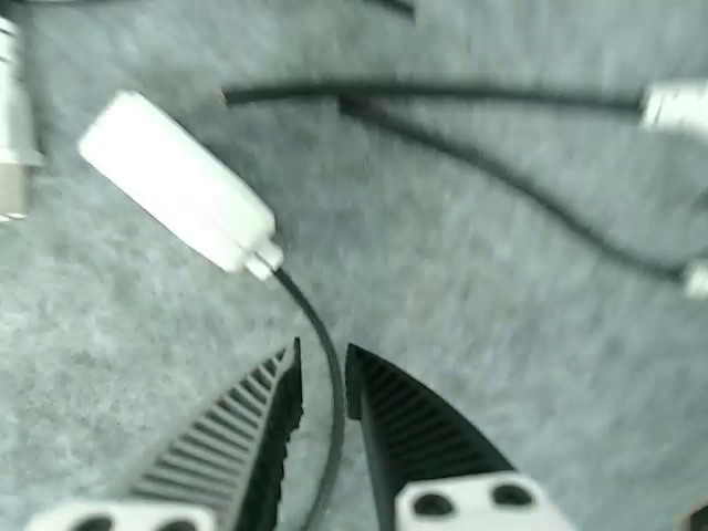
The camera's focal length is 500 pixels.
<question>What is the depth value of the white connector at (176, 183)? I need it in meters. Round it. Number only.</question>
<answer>0.12</answer>
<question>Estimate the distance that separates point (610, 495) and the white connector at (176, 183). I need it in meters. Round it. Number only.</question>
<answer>0.16</answer>
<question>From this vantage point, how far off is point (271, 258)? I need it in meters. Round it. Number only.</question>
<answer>0.14</answer>
